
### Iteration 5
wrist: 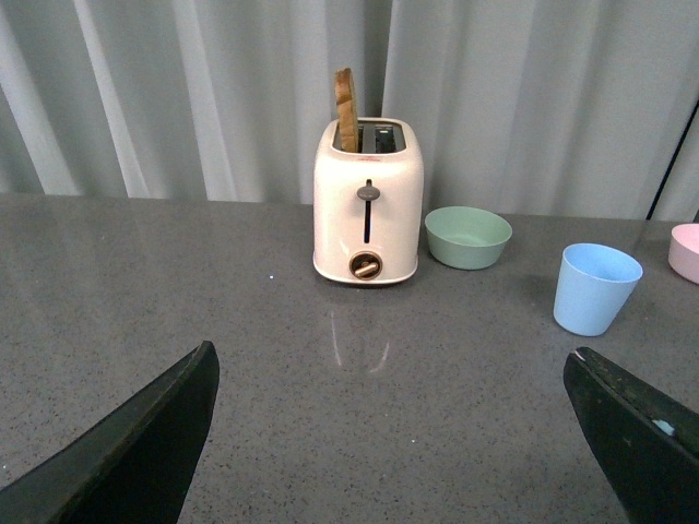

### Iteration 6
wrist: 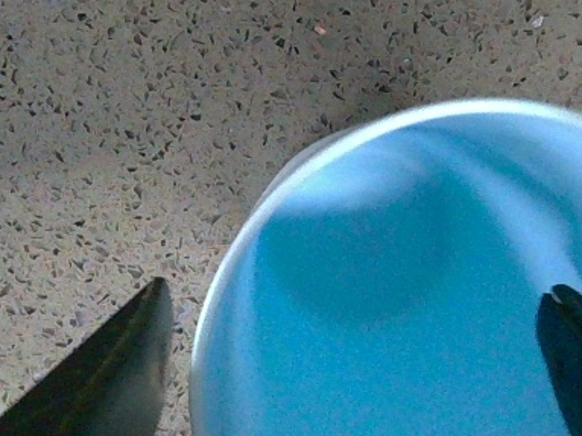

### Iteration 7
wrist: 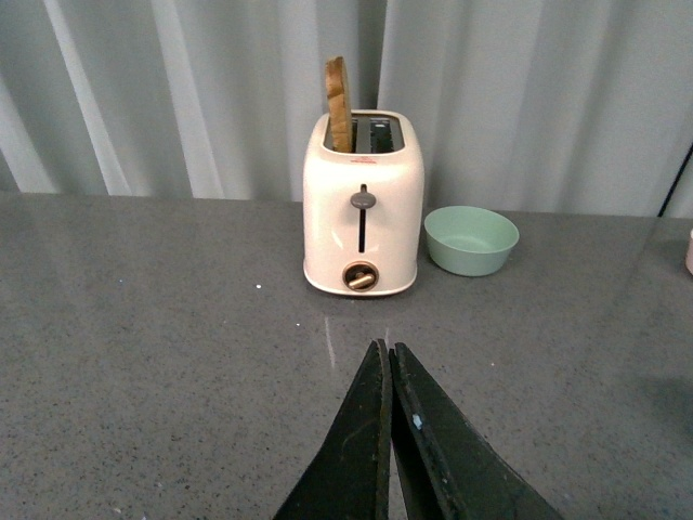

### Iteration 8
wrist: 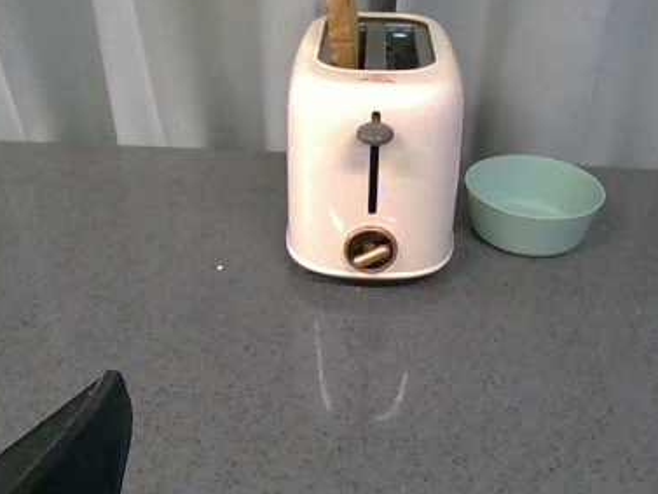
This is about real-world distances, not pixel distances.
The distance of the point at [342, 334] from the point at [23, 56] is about 48.3 centimetres.
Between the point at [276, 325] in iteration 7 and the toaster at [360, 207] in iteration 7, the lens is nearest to the toaster at [360, 207] in iteration 7.
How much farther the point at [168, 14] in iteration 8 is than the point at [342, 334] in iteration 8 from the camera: 19.6 centimetres.
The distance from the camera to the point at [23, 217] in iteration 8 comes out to 64.8 centimetres.
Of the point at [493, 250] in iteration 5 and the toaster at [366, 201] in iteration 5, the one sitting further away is the point at [493, 250] in iteration 5.
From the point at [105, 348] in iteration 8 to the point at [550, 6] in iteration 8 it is 50.6 centimetres.
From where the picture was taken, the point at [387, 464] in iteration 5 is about 34.3 centimetres away.
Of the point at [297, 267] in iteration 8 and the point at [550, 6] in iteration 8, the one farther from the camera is the point at [550, 6] in iteration 8.
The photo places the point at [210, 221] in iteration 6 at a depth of 16.0 centimetres.
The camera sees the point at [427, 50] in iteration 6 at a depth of 15.6 centimetres.
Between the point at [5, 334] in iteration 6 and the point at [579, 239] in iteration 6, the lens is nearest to the point at [579, 239] in iteration 6.
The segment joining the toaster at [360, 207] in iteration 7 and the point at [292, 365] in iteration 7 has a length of 16.4 centimetres.
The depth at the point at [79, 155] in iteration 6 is 15.5 centimetres.
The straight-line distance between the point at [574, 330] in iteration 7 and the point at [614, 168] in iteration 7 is 33.5 centimetres.
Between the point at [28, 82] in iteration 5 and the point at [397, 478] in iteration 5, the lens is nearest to the point at [397, 478] in iteration 5.
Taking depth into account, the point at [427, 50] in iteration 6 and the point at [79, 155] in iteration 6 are 9.4 centimetres apart.
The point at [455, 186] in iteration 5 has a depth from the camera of 74.3 centimetres.
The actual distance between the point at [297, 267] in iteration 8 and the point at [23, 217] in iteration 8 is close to 27.1 centimetres.
